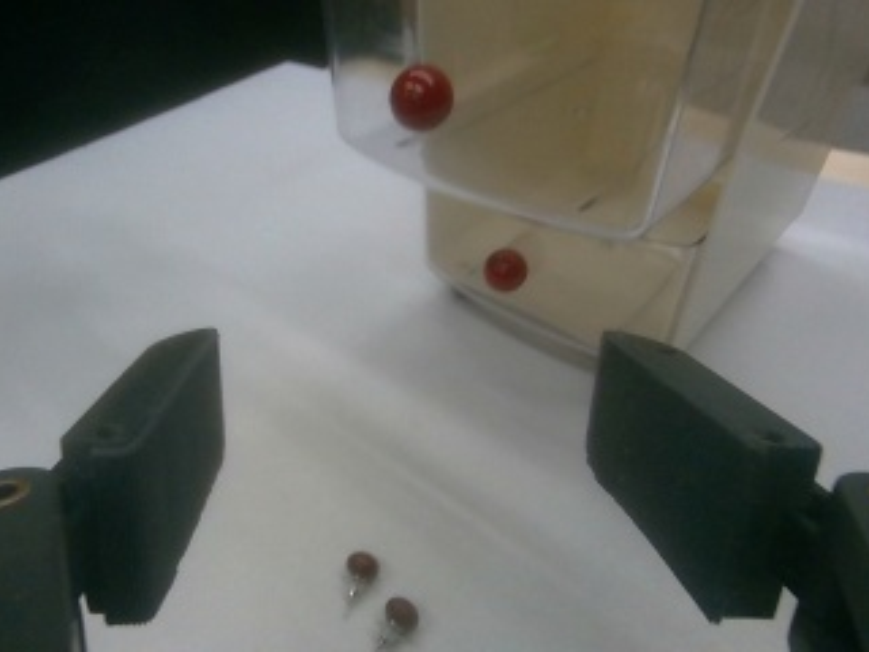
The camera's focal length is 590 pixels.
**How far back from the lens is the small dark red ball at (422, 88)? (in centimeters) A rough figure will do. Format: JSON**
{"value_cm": 16}

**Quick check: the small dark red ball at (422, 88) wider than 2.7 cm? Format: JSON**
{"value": false}

